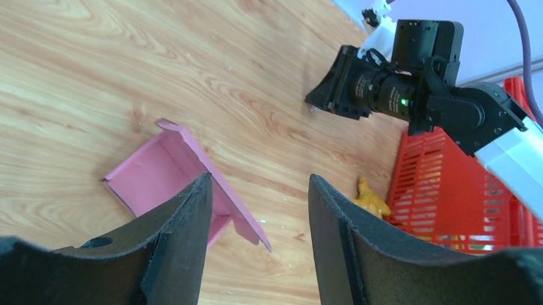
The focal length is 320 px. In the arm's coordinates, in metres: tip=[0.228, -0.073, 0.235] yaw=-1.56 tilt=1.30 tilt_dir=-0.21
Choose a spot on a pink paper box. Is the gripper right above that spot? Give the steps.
Pink paper box: pixel (170, 161)
Where the gripper would land: (113, 216)
Offset right in the image ≈ 0.052 m
Offset up in the image ≈ 0.066 m
Image right, in the arm's axes = (cos(yaw), sin(yaw)) = (cos(-1.56), sin(-1.56)) = (0.011, -1.000)
Image up, in the arm's axes = (-sin(yaw), cos(yaw)) = (1.000, 0.011)
Move = offset right × image right + offset up × image up = 0.052 × (0.011, -1.000) + 0.066 × (1.000, 0.011) = (0.067, -0.051) m
Goal = tip + move = (0.228, -0.073) + (0.067, -0.051) = (0.295, -0.124) m
Distance to move = √(0.067² + (-0.051)²) = 0.084 m
Lined up (within 0.02 m)? 0.084 ≥ 0.02, so no
